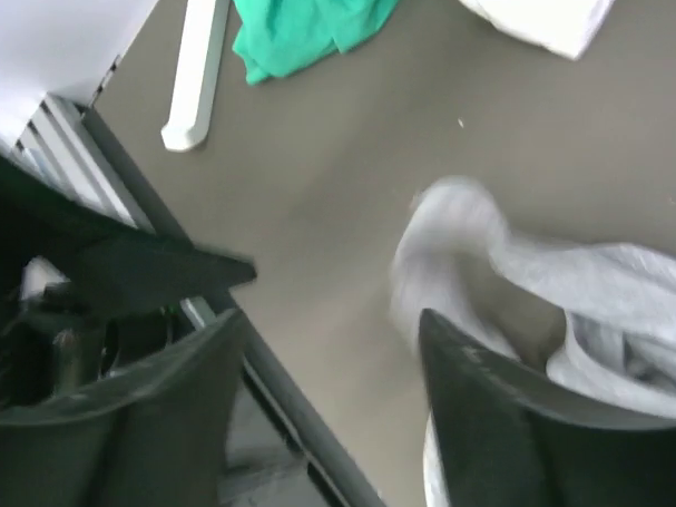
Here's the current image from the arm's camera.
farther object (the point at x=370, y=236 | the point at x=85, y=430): point at x=370, y=236
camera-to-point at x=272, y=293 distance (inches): 14.3
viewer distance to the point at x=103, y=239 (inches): 6.8
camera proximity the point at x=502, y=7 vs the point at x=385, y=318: point at x=502, y=7
